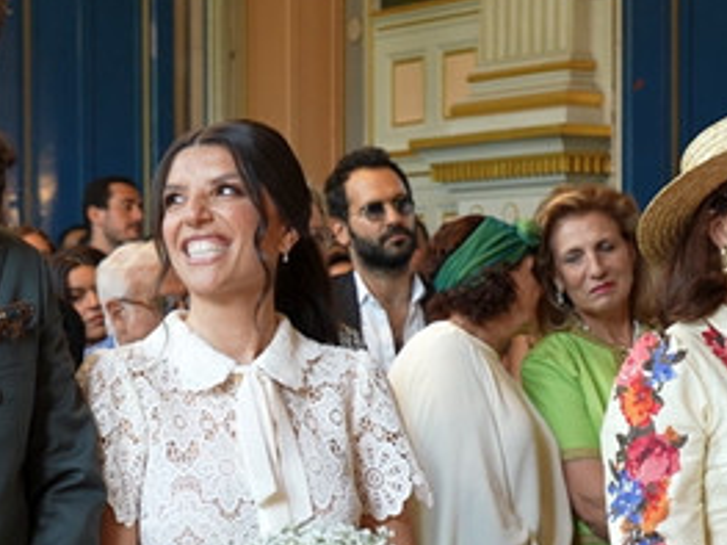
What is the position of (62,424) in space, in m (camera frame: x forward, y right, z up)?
(2.31, -0.35, -0.17)

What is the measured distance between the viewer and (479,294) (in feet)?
13.9

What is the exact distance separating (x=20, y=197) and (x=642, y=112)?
5039mm

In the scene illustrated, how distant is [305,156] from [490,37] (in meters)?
2.71

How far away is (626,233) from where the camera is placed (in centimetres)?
468

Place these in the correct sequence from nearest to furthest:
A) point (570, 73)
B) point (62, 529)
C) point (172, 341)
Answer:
point (62, 529) → point (172, 341) → point (570, 73)

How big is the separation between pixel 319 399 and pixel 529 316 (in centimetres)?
185

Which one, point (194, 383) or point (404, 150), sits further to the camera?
point (404, 150)

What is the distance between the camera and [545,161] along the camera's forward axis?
9104 mm

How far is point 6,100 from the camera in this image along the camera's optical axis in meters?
11.6

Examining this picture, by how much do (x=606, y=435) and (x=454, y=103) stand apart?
24.1 feet

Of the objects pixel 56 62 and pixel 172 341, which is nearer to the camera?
pixel 172 341

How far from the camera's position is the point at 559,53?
920cm

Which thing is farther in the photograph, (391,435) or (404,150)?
(404,150)

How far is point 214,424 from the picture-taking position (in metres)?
2.56

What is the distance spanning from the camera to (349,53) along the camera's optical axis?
39.3ft

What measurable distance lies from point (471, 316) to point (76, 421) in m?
2.00

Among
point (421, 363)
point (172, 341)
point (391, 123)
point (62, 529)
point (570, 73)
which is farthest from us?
point (391, 123)

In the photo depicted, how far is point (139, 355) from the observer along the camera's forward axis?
2.63 metres

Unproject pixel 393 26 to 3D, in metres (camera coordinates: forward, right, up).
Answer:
(11.49, 0.16, 1.37)

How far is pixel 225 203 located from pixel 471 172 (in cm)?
694

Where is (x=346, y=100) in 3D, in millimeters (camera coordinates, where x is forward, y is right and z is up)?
(11977, -102, 998)

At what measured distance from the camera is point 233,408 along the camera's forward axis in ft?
8.45
